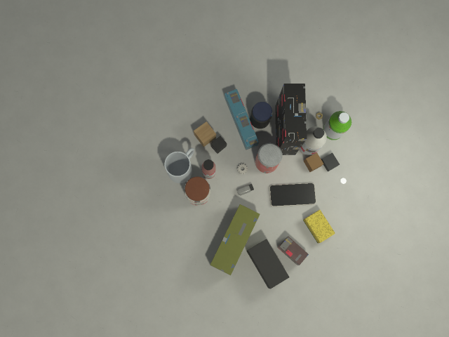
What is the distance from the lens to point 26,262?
1568 millimetres

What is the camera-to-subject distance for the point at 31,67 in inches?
66.47

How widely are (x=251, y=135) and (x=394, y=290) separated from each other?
0.648 m

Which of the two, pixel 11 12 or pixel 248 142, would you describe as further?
pixel 11 12

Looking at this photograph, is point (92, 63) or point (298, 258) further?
point (92, 63)

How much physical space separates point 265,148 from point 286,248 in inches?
12.06

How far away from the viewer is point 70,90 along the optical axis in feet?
5.496

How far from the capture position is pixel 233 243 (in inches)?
59.78

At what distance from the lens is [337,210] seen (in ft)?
5.308

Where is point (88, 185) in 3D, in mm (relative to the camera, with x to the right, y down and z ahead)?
(-429, 54, 1617)

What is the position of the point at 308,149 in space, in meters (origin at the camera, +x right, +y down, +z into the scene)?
(0.257, -0.057, 1.575)

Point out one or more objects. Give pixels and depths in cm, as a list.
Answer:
- box [292, 250]: 154.5 cm

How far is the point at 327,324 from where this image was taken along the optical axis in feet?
5.088

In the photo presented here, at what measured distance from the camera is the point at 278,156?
5.035 feet

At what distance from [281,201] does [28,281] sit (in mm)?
812

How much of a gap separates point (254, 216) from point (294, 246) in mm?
153

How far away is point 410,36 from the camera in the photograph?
1736 mm
